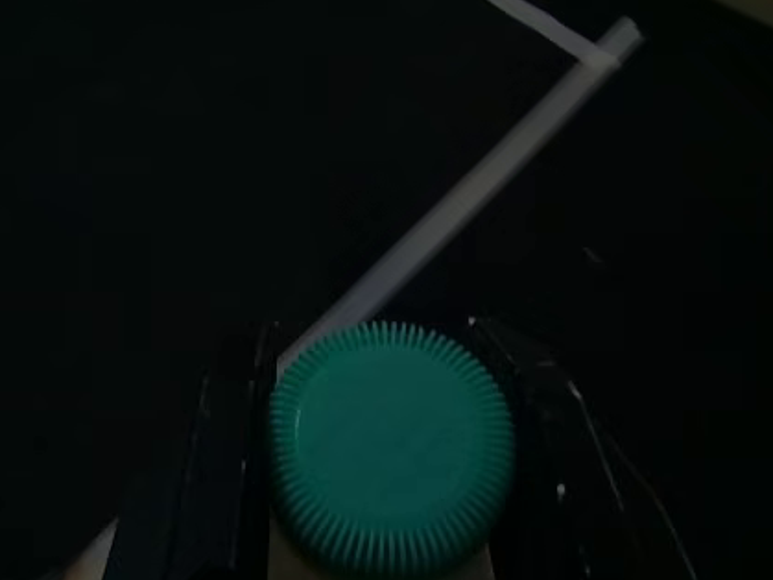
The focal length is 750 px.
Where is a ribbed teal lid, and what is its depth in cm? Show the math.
Position in the image: (392, 429)
Edges: (273, 454), (513, 454)
Size in the image = 513 - 273 = 240 px
Real size ≈ 2.5 cm
Distance = focal length * real size / size in the image = 750 * 2.5 / 240 = 7.8 cm
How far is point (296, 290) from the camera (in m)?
0.858
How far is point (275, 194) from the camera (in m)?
0.918
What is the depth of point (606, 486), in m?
0.078
